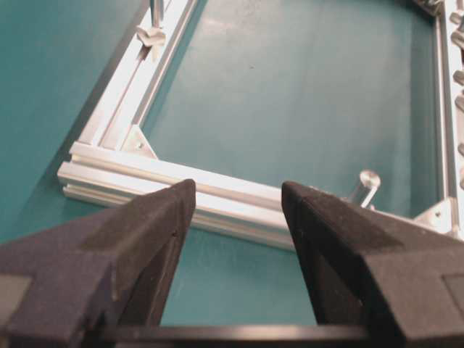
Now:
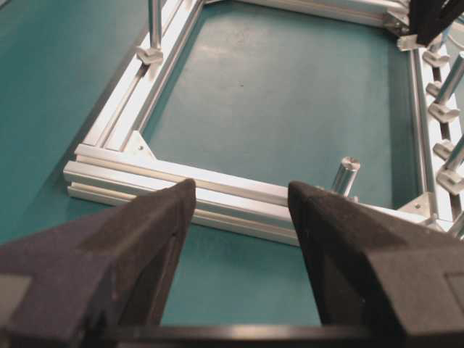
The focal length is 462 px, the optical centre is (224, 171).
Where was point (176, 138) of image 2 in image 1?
[179, 131]
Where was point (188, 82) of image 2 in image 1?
[193, 63]
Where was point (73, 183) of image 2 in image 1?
[69, 185]
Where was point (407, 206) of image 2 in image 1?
[425, 214]
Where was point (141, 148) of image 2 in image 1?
[141, 146]
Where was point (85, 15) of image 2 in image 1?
out of view
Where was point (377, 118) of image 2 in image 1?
[397, 107]
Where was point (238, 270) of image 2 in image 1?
[243, 282]
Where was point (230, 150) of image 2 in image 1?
[238, 144]
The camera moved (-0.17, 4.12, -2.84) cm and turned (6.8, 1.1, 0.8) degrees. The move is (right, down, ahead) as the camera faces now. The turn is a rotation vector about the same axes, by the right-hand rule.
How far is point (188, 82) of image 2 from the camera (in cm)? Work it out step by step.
Match in image 1: (193, 63)
Lens distortion: small
With the camera's turn undone = (193, 63) rotated by (-6.8, -1.1, -0.8) degrees = (184, 120)
Shift in y = 120 - 82 = 38 px
Pixels from centre = 120 - 171 = -51 px
Depth = (focal length · move down - pixels from centre · move ahead) / shift = (462 · 4.12 - (-51) · (-2.84)) / 38 = (1903.44 - 144.84) / 38 = 1758.6 / 38 = 46.3 cm
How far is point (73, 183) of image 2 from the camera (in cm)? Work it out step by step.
Match in image 1: (69, 185)
Lens distortion: small
With the camera's turn undone = (69, 185) rotated by (-6.8, -1.1, -0.8) degrees = (58, 243)
Shift in y = 243 - 183 = 60 px
Pixels from centre = 243 - 171 = 72 px
Depth = (focal length · move down - pixels from centre · move ahead) / shift = (462 · 4.12 - 72 · (-2.84)) / 60 = (1903.44 - (-204.48)) / 60 = 2107.92 / 60 = 35.1 cm
